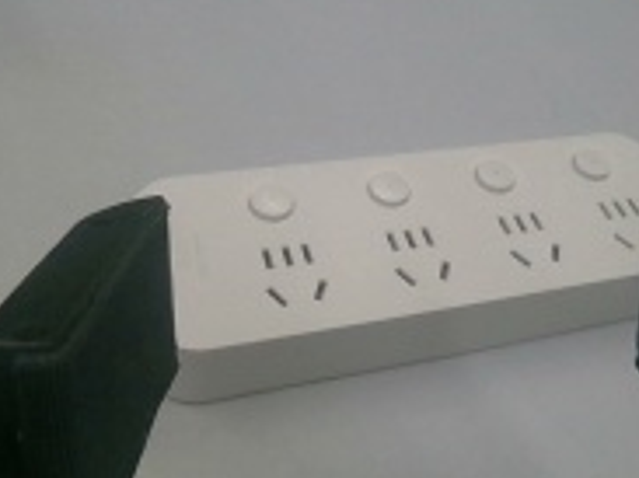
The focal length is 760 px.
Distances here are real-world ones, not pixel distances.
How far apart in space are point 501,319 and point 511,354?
2.3 cm

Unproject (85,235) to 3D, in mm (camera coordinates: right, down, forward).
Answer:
(-27, 0, 88)

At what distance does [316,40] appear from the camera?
1.212 feet

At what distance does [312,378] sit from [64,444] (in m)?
0.183

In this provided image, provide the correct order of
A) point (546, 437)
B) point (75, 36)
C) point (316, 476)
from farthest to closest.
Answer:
point (75, 36) > point (546, 437) > point (316, 476)

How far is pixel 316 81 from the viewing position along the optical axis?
34.9 centimetres

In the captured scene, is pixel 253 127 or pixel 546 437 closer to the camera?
pixel 546 437

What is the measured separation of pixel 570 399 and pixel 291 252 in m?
0.110

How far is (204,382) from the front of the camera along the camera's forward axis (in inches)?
9.06

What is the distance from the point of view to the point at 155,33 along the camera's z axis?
1.158ft

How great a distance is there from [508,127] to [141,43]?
0.174 meters

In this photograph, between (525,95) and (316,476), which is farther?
(525,95)

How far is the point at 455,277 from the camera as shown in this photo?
0.247m

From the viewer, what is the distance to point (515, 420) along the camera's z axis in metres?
0.255

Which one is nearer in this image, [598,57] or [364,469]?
[364,469]

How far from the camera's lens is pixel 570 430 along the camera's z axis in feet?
0.840

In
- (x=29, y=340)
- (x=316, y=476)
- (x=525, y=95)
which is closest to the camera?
(x=29, y=340)

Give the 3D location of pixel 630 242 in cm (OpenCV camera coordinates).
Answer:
(11.1, 0.1, 26.9)

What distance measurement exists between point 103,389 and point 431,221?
0.652 ft

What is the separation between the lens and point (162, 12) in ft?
1.195

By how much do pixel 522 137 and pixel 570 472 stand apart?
0.158m

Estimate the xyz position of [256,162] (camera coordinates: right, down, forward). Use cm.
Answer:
(-2.6, -3.2, 31.0)

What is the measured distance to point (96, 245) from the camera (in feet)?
0.278
